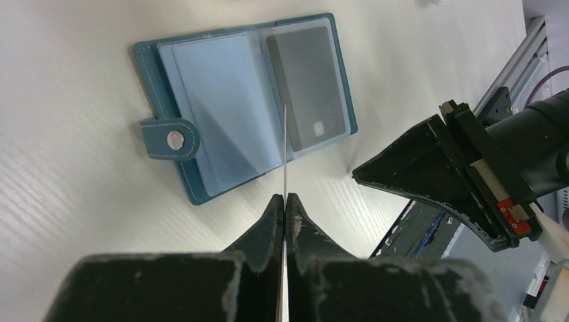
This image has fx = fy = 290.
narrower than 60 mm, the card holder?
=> no
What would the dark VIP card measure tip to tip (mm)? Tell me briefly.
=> It's about 85 mm long.
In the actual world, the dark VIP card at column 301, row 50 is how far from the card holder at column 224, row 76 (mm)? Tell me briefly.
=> Straight line: 63 mm.
